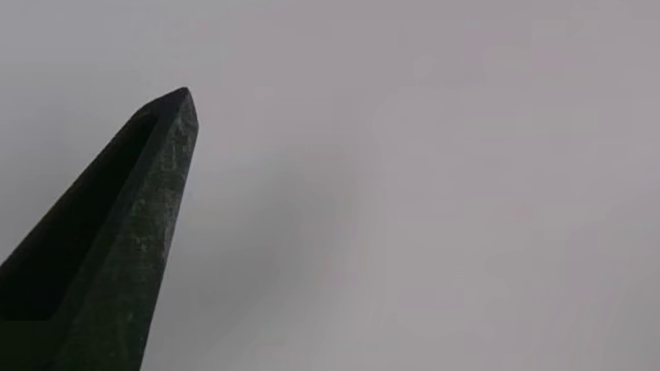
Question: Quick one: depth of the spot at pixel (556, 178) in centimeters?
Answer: 31 centimeters

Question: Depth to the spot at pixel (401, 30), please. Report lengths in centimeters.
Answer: 34 centimeters

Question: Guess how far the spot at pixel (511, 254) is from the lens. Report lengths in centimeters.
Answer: 31 centimeters

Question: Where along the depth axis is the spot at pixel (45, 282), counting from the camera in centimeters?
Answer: 8 centimeters

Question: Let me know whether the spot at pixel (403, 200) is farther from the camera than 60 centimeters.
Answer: no

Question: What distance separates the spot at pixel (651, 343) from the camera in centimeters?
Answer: 29 centimeters

